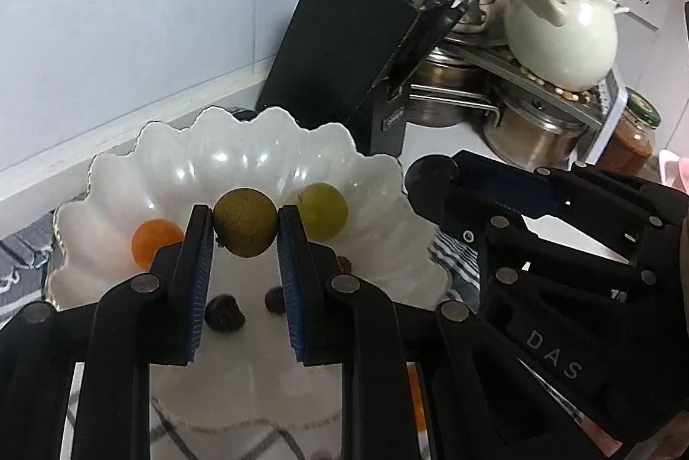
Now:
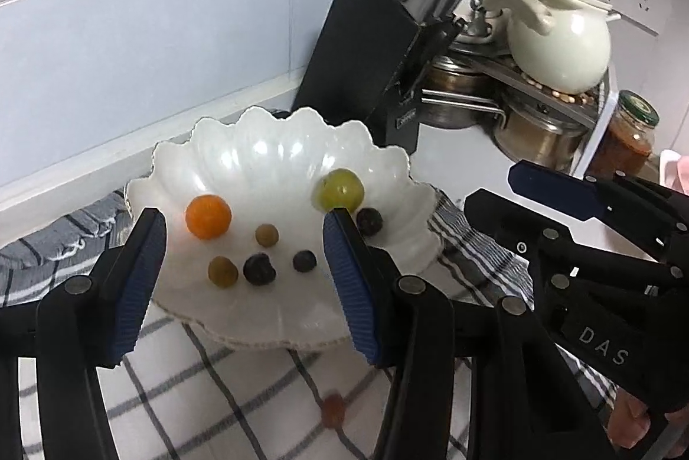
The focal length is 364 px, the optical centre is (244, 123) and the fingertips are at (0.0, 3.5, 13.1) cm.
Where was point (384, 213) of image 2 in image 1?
[373, 235]
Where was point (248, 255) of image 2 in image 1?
[209, 297]
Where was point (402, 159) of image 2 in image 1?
[393, 171]
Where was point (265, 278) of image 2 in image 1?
[232, 324]
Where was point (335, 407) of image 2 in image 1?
out of view
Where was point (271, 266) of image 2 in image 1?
[239, 310]
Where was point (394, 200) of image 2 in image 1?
[385, 220]
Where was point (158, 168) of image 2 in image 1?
[97, 187]
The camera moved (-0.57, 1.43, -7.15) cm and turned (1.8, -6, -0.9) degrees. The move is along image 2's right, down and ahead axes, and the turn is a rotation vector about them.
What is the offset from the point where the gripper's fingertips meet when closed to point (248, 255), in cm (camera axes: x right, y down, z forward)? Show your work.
Same point in image 1: (209, 297)
Lens distortion: too large to triangulate
Estimated depth ≈ 32.8 cm
Right of the camera ≈ 0.4 cm
Down from the camera ≈ 12.5 cm
From the fingertips = (right, down, depth) − fingertips = (0.4, 12.5, 32.8) − (0.0, 3.5, 13.1) = (0.4, 9.0, 19.7) cm
Between the fingers? no
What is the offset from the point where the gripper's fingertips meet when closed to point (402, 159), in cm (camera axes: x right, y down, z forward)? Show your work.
Same point in image 1: (393, 171)
Lens distortion: too large to triangulate
Estimated depth ≈ 34.6 cm
Right of the camera ≈ 16.1 cm
Down from the camera ≈ 3.8 cm
From the fingertips = (right, down, depth) − fingertips = (16.1, 3.8, 34.6) − (0.0, 3.5, 13.1) = (16.1, 0.3, 21.5) cm
Between the fingers? no
